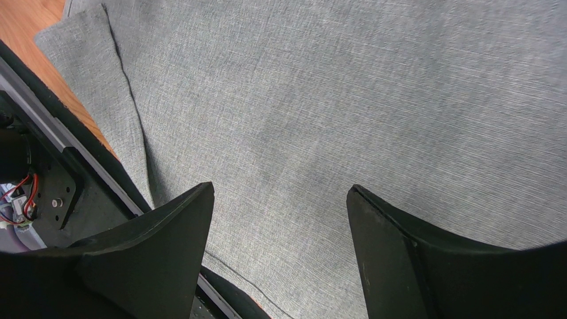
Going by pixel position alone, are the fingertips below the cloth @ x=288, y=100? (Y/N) Y
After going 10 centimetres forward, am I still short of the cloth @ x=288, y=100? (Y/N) N
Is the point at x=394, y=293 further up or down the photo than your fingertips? down
